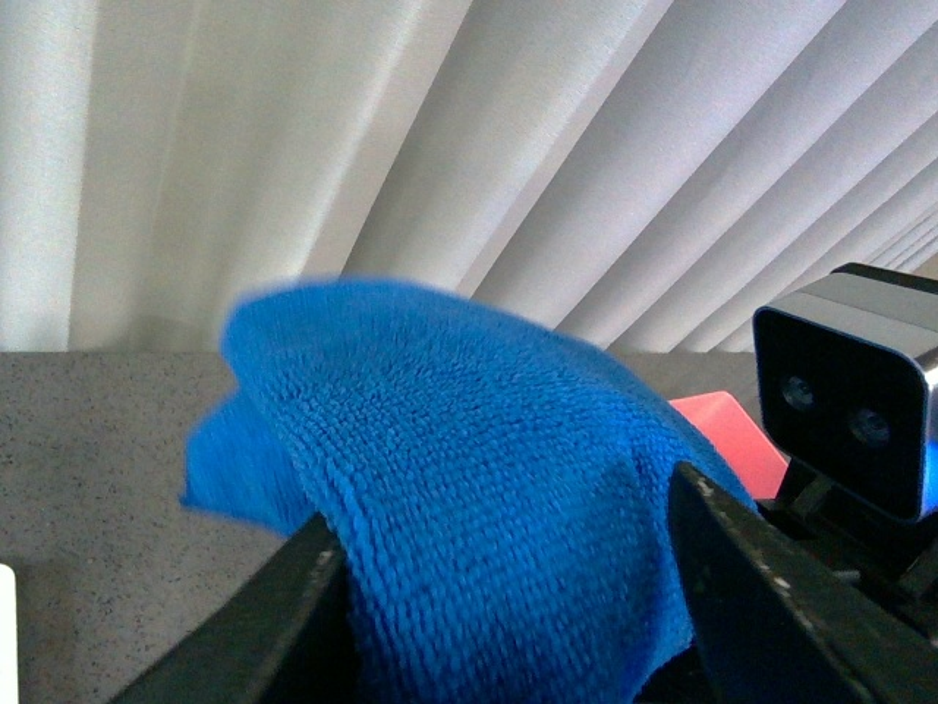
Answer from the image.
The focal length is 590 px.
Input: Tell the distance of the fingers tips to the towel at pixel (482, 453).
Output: Approximately 0.5 inches.
